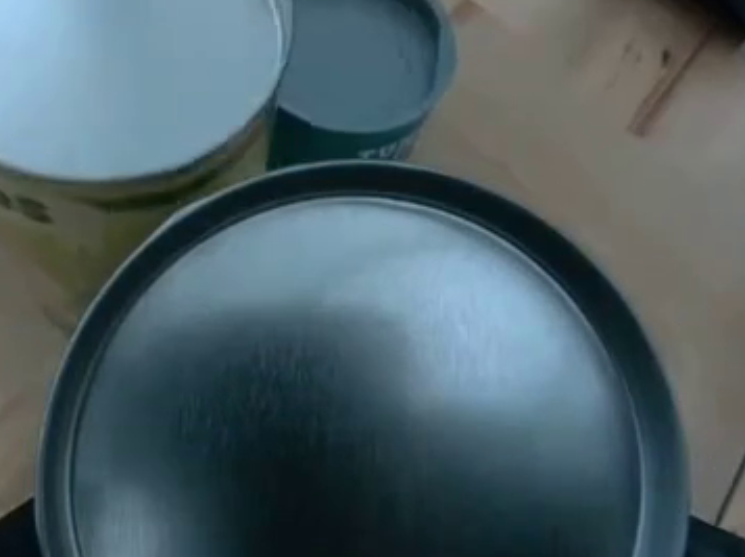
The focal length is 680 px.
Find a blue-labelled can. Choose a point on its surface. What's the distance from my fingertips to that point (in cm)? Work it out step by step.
Where the fingertips would meet: at (344, 491), depth ≈ 11.0 cm
Blue-labelled can: at (362, 449), depth ≈ 7.5 cm
Ahead = object depth − fingertip depth = 7.5 − 11.0 = -3.5 cm
Right of the fingertips ≈ -0.1 cm
Down from the fingertips ≈ -1.1 cm
Straight-line distance = √(ahead² + right² + down²) = √((-3.5)² + (-0.1)² + (-1.1)²) = 3.7 cm
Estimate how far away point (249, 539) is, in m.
0.073
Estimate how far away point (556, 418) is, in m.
0.075
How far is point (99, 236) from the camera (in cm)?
12.3
